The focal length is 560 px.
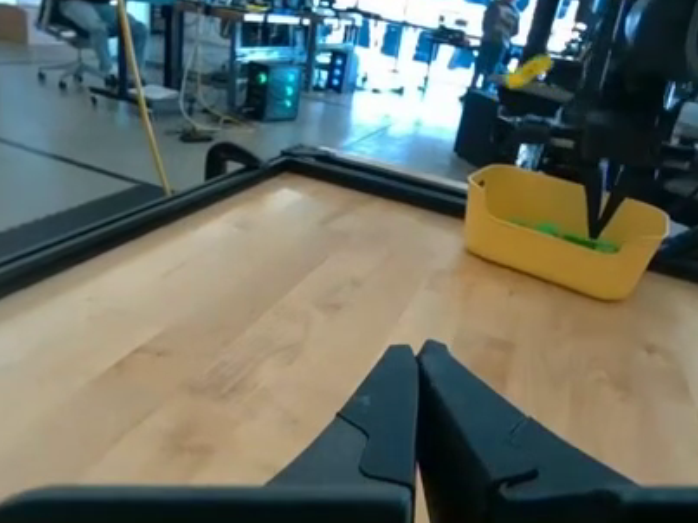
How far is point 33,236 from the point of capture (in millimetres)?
2330

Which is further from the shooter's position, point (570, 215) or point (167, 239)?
point (570, 215)

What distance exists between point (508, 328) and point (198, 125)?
424.6cm

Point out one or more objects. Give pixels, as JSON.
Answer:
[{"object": "green blocks", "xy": [549, 229]}]

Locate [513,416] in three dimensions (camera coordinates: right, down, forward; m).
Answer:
(0.022, 0.021, 0.073)

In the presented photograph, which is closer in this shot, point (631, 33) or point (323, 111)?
point (631, 33)

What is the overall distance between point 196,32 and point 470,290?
4.637 m

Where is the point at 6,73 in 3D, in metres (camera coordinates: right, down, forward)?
(-2.932, -1.606, 4.882)

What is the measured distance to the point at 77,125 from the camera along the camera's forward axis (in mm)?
3932

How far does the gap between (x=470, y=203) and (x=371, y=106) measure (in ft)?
15.288

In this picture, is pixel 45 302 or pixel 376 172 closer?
pixel 45 302

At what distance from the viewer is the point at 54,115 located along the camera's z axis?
4.057m

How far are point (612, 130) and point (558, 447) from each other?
0.433m

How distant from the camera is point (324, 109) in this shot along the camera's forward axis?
4968 millimetres

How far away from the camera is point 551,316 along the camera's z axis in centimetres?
51.8

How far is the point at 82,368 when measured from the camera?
35.0 centimetres

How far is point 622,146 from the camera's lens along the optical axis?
437 mm

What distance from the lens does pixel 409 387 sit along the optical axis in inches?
3.31
